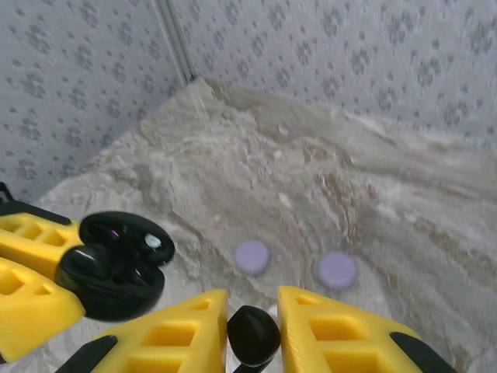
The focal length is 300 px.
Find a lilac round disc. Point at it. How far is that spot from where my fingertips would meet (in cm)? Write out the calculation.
Where the fingertips would meet: pixel (253, 301), depth: about 9.4 cm
Lilac round disc: pixel (337, 270), depth: about 38.6 cm
Forward = object depth - fingertip depth = 38.6 - 9.4 = 29.2 cm
Right of the fingertips: about 11.0 cm
Down from the fingertips: about 7.1 cm
Straight-line distance = sqrt(forward^2 + right^2 + down^2) = sqrt(29.2^2 + 11.0^2 + 7.1^2) = 32.0 cm
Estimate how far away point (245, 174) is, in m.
0.55
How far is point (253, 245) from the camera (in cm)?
43.2
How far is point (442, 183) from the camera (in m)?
0.47
